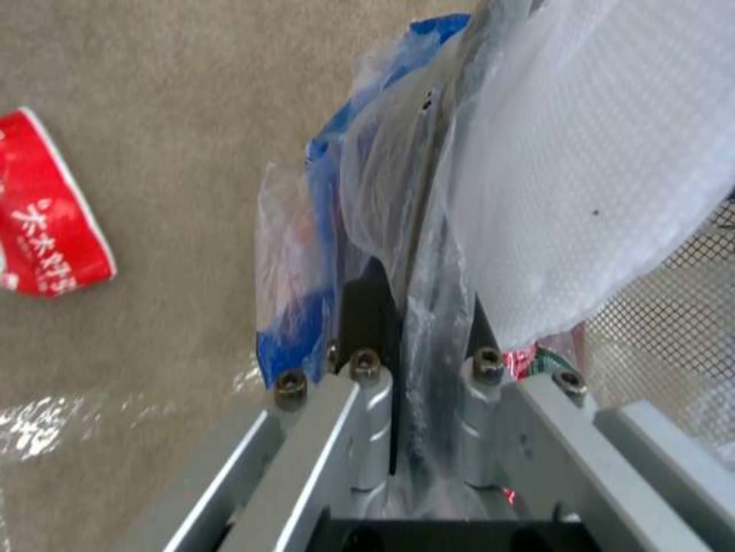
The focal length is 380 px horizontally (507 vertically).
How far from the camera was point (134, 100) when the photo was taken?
1.495 feet

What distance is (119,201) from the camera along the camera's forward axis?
0.439m

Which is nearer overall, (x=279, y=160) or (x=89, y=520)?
(x=89, y=520)

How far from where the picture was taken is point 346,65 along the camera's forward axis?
1.842 ft

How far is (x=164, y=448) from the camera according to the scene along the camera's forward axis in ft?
1.430

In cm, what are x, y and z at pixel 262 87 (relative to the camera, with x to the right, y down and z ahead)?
(-14.3, -19.3, 51.6)

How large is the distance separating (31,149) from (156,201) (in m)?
0.120

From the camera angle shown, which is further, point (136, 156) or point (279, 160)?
point (279, 160)

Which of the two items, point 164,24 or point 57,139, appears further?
point 164,24

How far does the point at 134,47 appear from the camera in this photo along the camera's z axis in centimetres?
46.1

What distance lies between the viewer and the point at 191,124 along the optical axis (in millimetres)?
478

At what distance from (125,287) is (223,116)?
0.201m

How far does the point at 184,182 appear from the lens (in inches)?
18.43

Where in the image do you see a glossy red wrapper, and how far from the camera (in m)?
[46,215], 0.392 m

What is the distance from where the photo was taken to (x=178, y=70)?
47.8cm

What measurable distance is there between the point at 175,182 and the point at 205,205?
0.040 metres

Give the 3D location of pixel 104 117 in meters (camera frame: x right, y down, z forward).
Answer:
(-0.310, -0.140, 0.442)

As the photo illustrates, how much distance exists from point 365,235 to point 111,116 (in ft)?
1.482
